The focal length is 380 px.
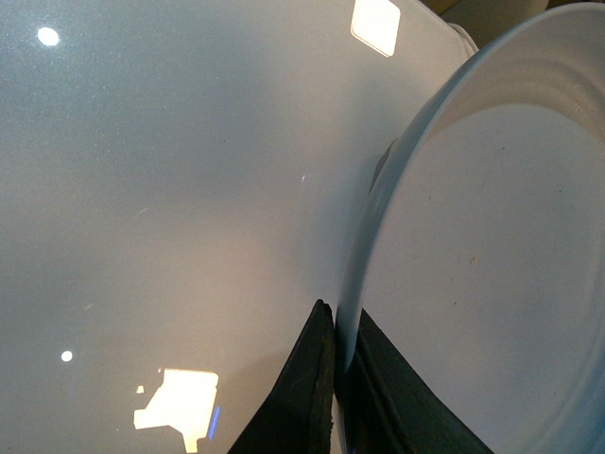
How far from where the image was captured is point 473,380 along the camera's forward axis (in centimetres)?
14.3

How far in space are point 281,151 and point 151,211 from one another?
0.491ft

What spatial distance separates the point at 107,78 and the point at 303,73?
0.205 m

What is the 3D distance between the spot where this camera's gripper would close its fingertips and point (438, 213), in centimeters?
4.8

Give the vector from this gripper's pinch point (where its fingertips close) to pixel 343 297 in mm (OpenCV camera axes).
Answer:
(1, -6, -14)

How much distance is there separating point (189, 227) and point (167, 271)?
0.149 ft

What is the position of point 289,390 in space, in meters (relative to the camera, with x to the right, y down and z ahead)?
(-0.002, 0.029, 0.069)

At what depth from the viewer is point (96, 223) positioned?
31.3 cm

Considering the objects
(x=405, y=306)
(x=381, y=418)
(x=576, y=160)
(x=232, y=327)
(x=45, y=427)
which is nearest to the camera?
(x=381, y=418)

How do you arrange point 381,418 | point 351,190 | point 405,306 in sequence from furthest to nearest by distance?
point 351,190
point 405,306
point 381,418

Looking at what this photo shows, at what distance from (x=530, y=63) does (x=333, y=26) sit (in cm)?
38.7

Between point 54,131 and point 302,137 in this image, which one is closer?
point 54,131

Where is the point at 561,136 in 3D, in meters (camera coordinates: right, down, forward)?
(0.103, -0.038, 0.148)

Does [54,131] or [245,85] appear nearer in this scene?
[54,131]

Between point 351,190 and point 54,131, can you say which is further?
point 351,190

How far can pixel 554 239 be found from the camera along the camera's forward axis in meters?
0.155

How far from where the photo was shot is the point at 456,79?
0.087 meters

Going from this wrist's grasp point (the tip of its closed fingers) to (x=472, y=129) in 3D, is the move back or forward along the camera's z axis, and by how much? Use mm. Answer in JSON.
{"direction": "forward", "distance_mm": 21}

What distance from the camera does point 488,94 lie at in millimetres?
120

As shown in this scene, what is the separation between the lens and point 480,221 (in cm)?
13.2

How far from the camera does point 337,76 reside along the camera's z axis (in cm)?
44.9

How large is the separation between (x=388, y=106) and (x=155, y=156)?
29.2 cm

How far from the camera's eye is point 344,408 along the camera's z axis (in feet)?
0.286

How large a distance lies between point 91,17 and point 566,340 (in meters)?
0.416

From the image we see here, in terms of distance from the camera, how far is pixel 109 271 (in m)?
0.315

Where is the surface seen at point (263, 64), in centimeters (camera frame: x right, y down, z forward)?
(-4.2, -18.1, 40.5)

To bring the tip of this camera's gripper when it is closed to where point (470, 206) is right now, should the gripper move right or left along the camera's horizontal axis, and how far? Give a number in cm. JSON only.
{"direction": "right", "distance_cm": 4.8}
